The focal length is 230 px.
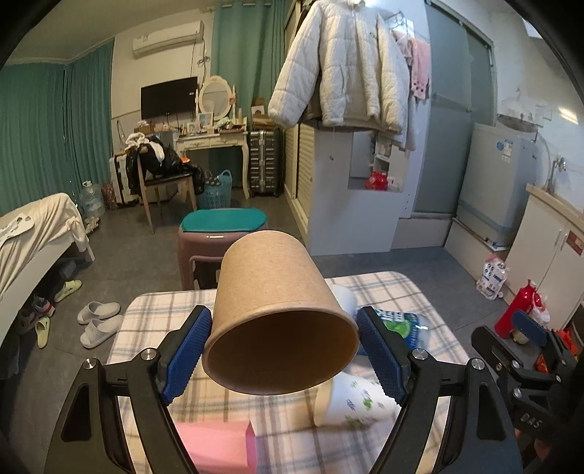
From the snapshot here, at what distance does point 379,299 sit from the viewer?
1.297 feet

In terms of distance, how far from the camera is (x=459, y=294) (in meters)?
1.082

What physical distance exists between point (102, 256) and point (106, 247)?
0.558 feet

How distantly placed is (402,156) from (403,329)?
1310 mm

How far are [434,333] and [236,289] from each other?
0.381 metres

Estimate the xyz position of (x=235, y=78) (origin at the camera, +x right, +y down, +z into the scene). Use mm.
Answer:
(-534, -1920, 1946)

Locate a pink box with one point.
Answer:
(215, 445)

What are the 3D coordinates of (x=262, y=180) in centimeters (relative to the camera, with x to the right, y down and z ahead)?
(-21.3, -71.8, 225.1)

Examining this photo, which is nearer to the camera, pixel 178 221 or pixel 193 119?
pixel 178 221

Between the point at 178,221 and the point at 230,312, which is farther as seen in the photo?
the point at 178,221

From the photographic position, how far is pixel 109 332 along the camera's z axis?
792mm

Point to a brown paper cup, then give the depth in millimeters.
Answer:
(272, 303), 90 millimeters

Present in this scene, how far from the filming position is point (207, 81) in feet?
6.147

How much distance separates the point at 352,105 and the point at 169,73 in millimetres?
2378

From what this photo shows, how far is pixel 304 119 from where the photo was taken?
888mm

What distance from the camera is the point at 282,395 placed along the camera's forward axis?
0.805ft

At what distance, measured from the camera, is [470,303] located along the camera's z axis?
1.008 m

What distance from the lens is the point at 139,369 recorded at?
5.8cm

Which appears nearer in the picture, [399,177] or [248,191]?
[399,177]
